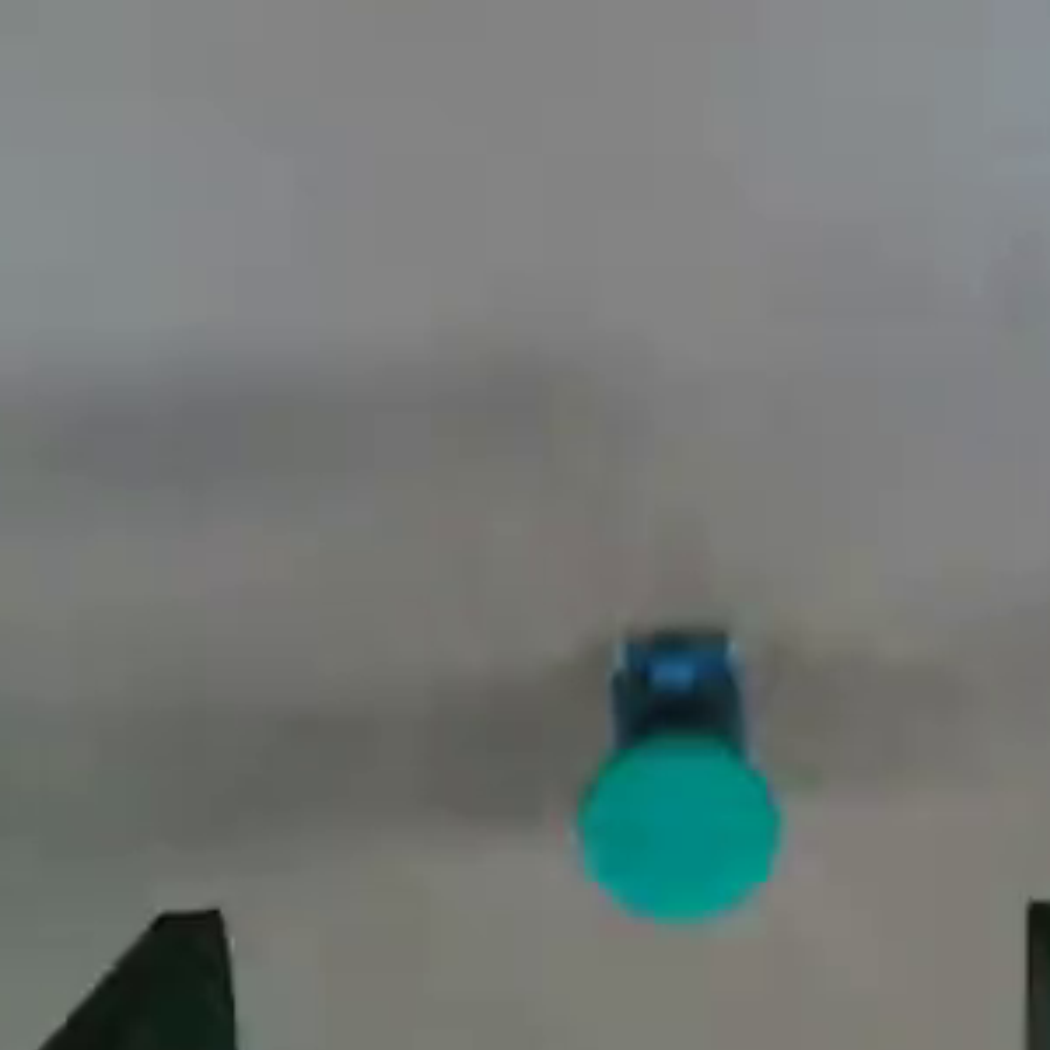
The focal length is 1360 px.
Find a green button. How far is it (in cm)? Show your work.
Pixel: (677, 820)
Edge pixels: (612, 896), (748, 759)
Size in pixels = sqrt((748 - 612)^2 + (896 - 759)^2) = 193 px
True size: about 3.8 cm
Depth = focal length * true size / size in pixels = 1360 * 3.8 / 193 = 26.8 cm
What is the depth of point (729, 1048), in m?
0.35
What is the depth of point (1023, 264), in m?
0.32
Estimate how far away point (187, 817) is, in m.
0.34
